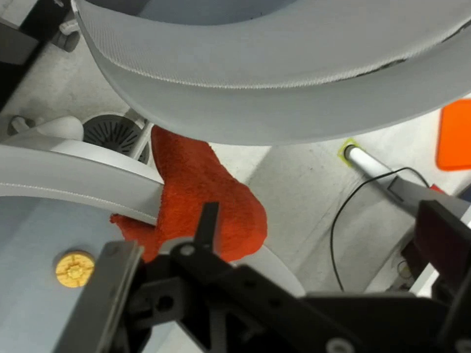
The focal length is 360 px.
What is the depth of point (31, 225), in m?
0.69
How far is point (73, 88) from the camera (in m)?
1.04
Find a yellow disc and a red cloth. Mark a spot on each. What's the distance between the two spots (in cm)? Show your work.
Yellow disc: at (76, 264), depth: about 72.0 cm
Red cloth: at (200, 183), depth: about 32.5 cm
Gap in the image plane: about 35.2 cm
Depth gap = 72.0 - 32.5 = 39.5 cm
Total distance = sqrt(gap in the image plane^2 + depth gap^2) = sqrt(35.2^2 + 39.5^2) = 52.9 cm
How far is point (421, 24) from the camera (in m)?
0.31
